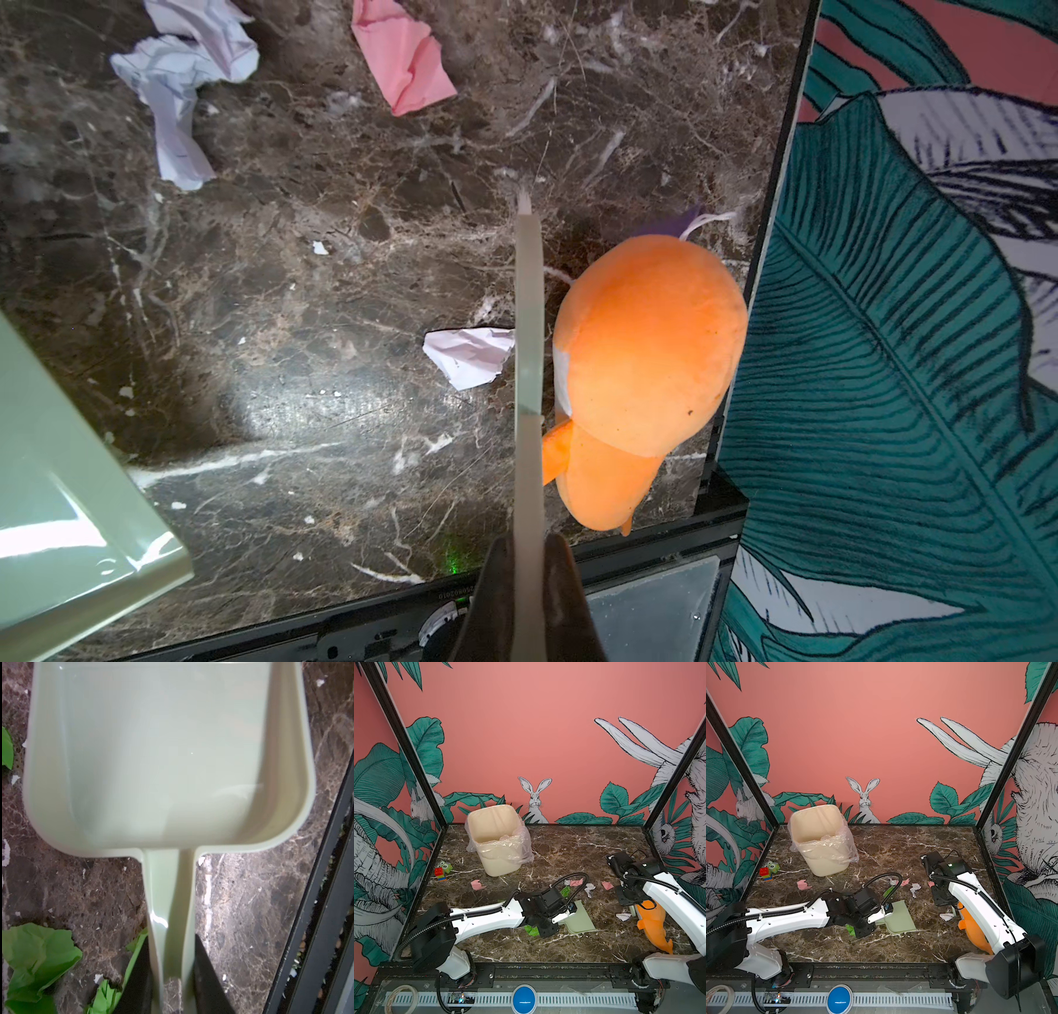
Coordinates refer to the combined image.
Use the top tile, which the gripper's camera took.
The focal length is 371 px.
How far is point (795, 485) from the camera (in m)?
0.351
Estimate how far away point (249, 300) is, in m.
0.193
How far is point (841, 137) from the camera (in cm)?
30.8
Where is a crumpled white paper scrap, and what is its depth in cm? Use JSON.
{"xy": [471, 356], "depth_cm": 23.4}
